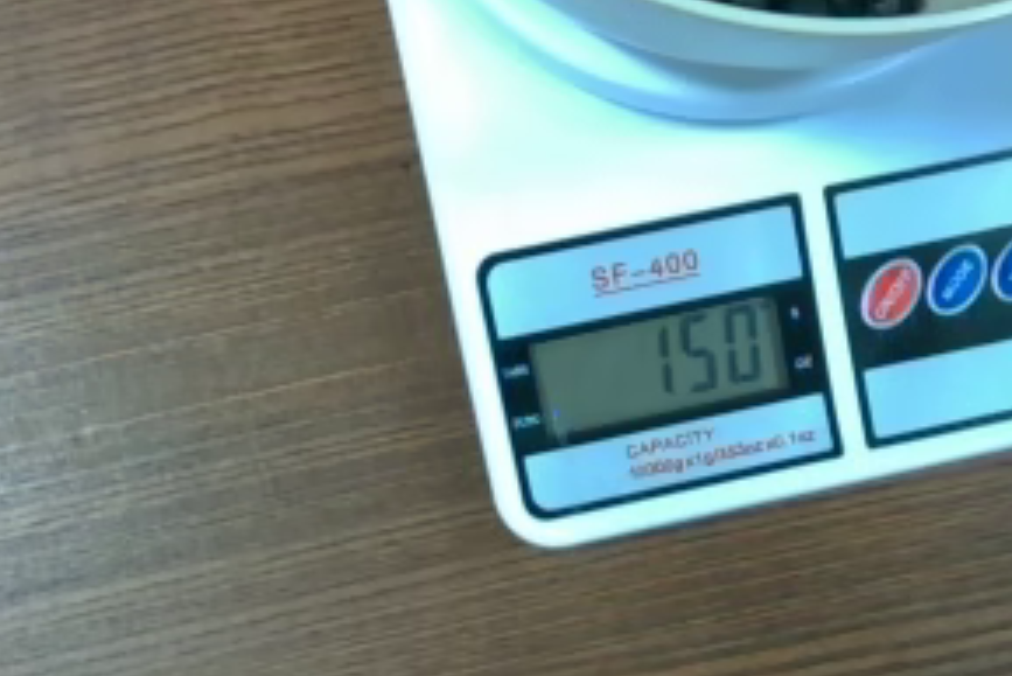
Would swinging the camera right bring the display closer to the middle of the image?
yes
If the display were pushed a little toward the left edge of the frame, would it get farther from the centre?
no
